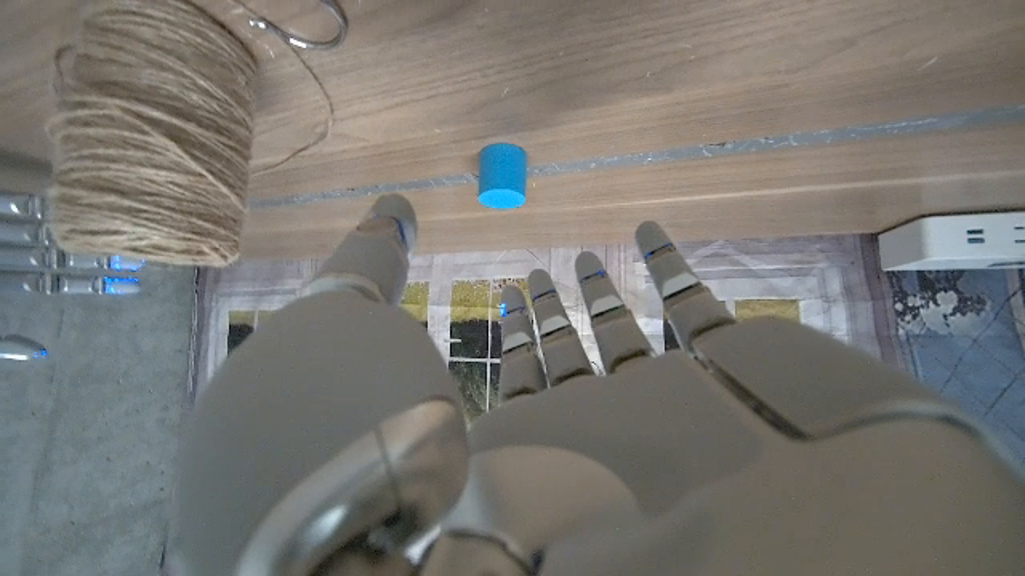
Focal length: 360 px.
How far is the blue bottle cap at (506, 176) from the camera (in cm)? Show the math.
Real size ~ 3.9 cm
Opposite edges: (478, 176), (526, 176)
Size in pixels = 526 - 478 = 48 px
Distance from the camera = focal length * real size / size in pixels = 360 * 3.9 / 48 = 29.2 cm
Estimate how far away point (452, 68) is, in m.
0.203
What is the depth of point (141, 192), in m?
0.168
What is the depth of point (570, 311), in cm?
55.1
